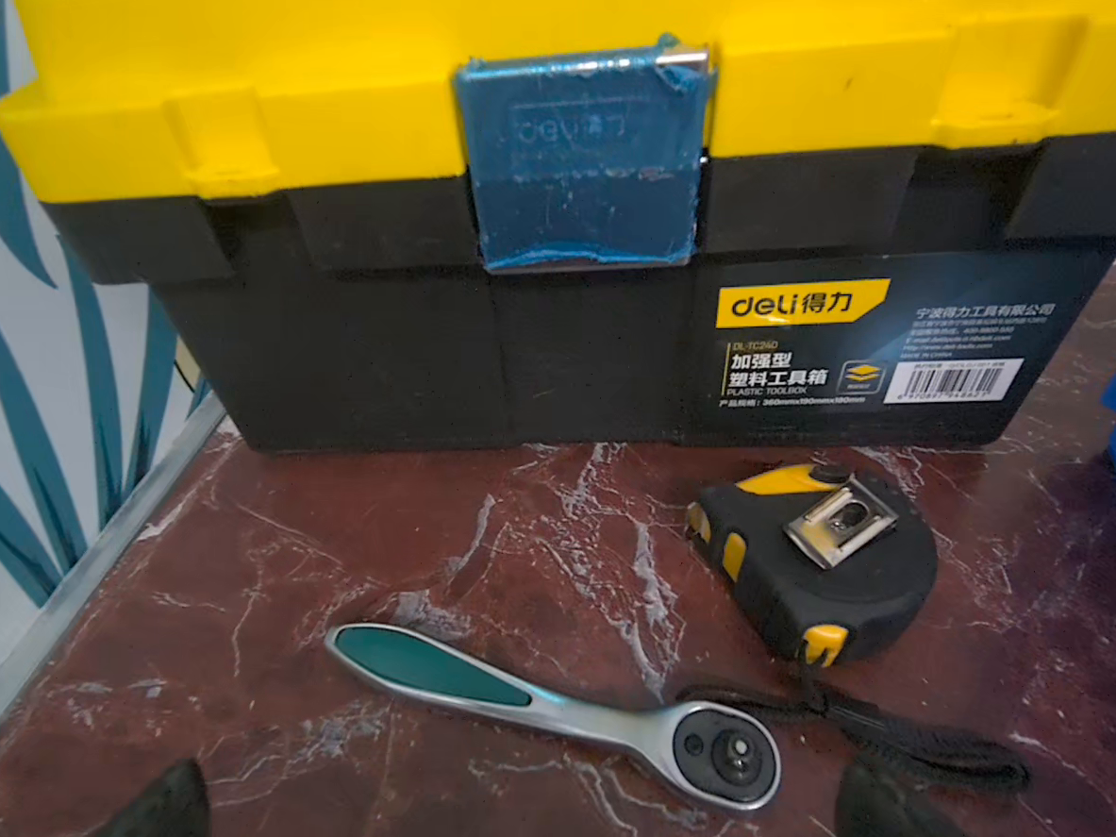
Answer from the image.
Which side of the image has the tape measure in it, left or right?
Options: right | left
right
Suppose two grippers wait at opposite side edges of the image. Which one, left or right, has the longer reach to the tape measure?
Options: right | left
left
